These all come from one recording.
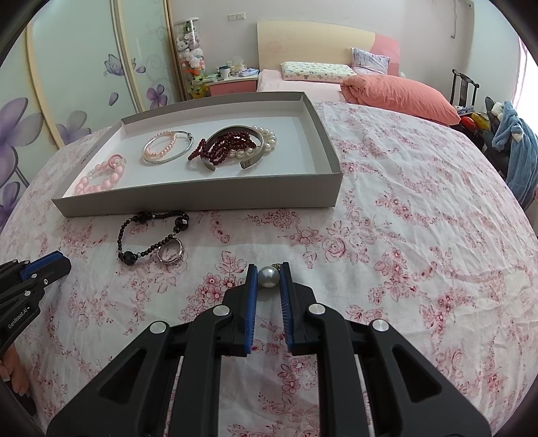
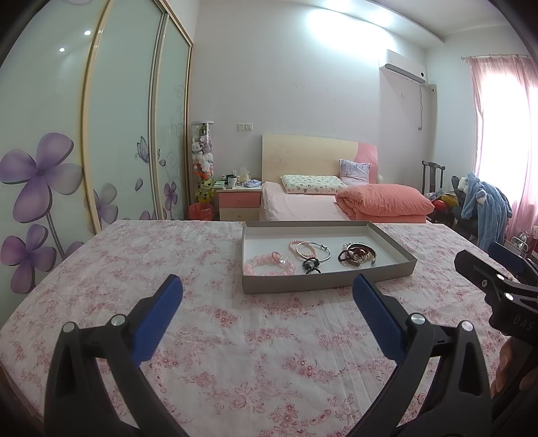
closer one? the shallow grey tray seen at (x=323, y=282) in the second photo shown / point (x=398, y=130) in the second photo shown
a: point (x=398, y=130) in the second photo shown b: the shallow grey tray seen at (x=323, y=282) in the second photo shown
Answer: b: the shallow grey tray seen at (x=323, y=282) in the second photo shown
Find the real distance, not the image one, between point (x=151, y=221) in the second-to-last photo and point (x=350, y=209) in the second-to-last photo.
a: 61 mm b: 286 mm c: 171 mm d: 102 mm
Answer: c: 171 mm
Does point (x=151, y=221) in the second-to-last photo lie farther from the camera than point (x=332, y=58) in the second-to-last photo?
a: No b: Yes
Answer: a: No
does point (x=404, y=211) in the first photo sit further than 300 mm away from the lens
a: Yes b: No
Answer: b: No
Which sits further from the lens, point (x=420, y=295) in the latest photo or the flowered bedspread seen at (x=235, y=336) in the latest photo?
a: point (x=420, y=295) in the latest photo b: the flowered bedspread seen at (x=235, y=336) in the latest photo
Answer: a: point (x=420, y=295) in the latest photo
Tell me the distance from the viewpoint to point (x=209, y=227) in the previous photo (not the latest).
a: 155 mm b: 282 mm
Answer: a: 155 mm
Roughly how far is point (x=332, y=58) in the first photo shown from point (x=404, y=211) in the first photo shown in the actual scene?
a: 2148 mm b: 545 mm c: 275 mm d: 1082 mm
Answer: a: 2148 mm
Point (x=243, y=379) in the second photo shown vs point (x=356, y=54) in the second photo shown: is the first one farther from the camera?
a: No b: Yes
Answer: a: No
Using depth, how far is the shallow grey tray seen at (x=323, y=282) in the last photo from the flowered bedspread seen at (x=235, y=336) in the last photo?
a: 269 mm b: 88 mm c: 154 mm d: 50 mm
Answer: c: 154 mm
